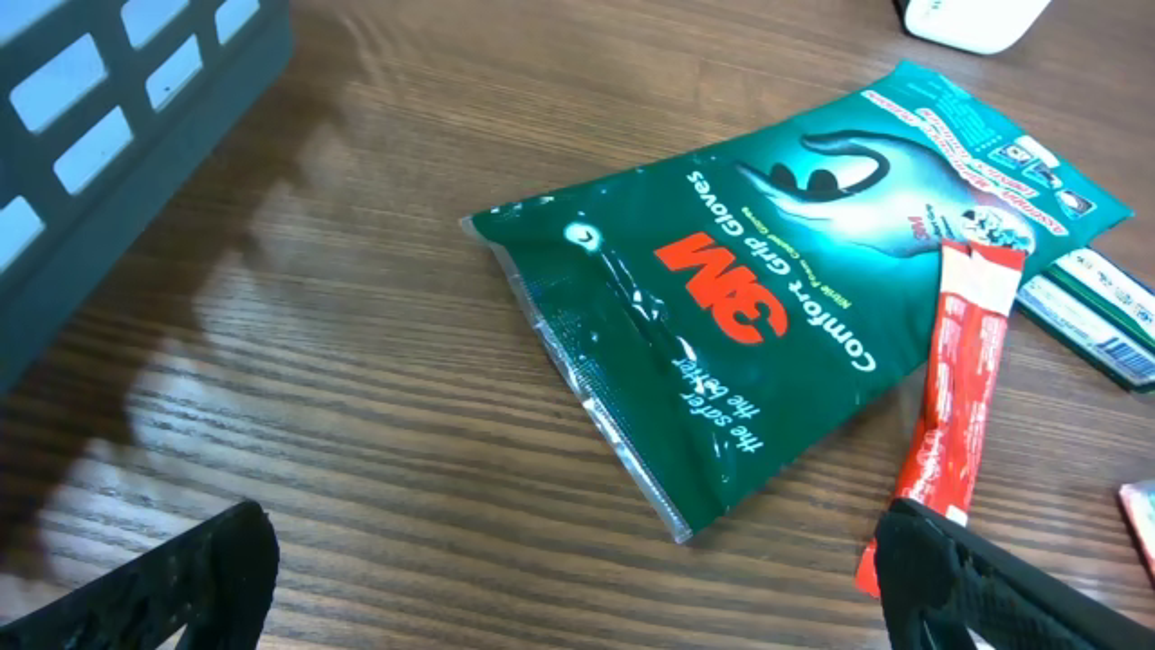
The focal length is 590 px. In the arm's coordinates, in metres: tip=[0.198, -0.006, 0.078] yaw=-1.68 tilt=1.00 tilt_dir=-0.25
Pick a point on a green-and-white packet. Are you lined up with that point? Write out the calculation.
Green-and-white packet: pixel (1101, 309)
Going straight down, the gripper lands at: (508, 593)
Offset right in the image ≈ 0.257 m
Offset up in the image ≈ 0.122 m
Image right, in the arm's axes = (cos(yaw), sin(yaw)) = (cos(-1.68), sin(-1.68)) = (-0.109, -0.994)
Image up, in the arm's axes = (-sin(yaw), cos(yaw)) = (0.994, -0.109)
Move = offset right * image right + offset up * image up = 0.257 * (-0.109, -0.994) + 0.122 * (0.994, -0.109) = (0.093, -0.269) m
New position = tip + move = (0.198, -0.006) + (0.093, -0.269) = (0.291, -0.275) m
Length of the move = sqrt(0.093^2 + (-0.269)^2) = 0.285 m
Lined up (within 0.02 m)? 0.285 >= 0.02, so no
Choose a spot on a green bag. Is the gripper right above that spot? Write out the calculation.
Green bag: pixel (776, 287)
Going straight down, the gripper lands at: (508, 593)
Offset right in the image ≈ 0.096 m
Offset up in the image ≈ 0.111 m
Image right, in the arm's axes = (cos(yaw), sin(yaw)) = (cos(-1.68), sin(-1.68)) = (-0.109, -0.994)
Image up, in the arm's axes = (-sin(yaw), cos(yaw)) = (0.994, -0.109)
Move = offset right * image right + offset up * image up = 0.096 * (-0.109, -0.994) + 0.111 * (0.994, -0.109) = (0.100, -0.108) m
New position = tip + move = (0.198, -0.006) + (0.100, -0.108) = (0.298, -0.114) m
Length of the move = sqrt(0.100^2 + (-0.108)^2) = 0.147 m
Lined up (within 0.02 m)? 0.147 >= 0.02, so no
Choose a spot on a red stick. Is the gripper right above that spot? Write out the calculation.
Red stick: pixel (955, 390)
Going straight down, the gripper lands at: (508, 593)
Offset right in the image ≈ 0.156 m
Offset up in the image ≈ 0.069 m
Image right, in the arm's axes = (cos(yaw), sin(yaw)) = (cos(-1.68), sin(-1.68)) = (-0.109, -0.994)
Image up, in the arm's axes = (-sin(yaw), cos(yaw)) = (0.994, -0.109)
Move = offset right * image right + offset up * image up = 0.156 * (-0.109, -0.994) + 0.069 * (0.994, -0.109) = (0.052, -0.163) m
New position = tip + move = (0.198, -0.006) + (0.052, -0.163) = (0.250, -0.169) m
Length of the move = sqrt(0.052^2 + (-0.163)^2) = 0.171 m
Lined up (within 0.02 m)? 0.171 >= 0.02, so no
